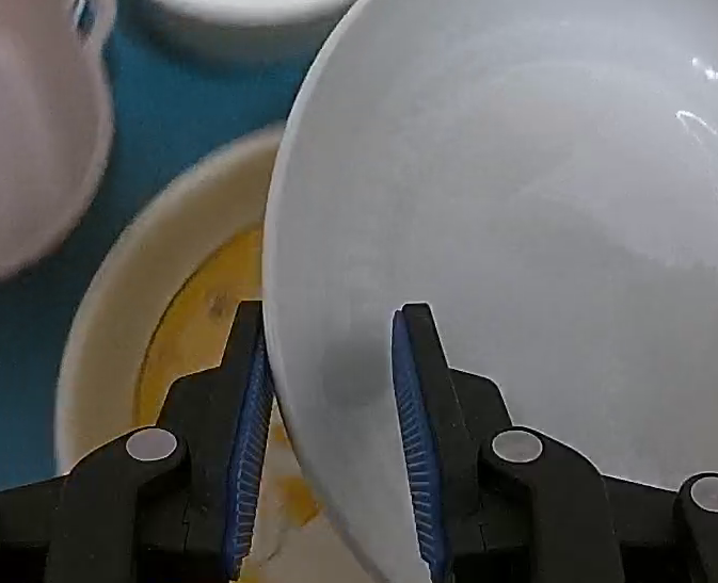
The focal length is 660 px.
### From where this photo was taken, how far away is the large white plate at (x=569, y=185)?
I'd estimate 153 millimetres.

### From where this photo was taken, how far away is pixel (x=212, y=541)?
I'd estimate 68 millimetres.

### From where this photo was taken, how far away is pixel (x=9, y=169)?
I'd estimate 212 millimetres.

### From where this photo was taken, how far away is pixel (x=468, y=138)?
I'd estimate 151 millimetres.

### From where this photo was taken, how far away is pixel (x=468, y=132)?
I'd estimate 151 millimetres.

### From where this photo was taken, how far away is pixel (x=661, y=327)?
I'd estimate 157 millimetres.

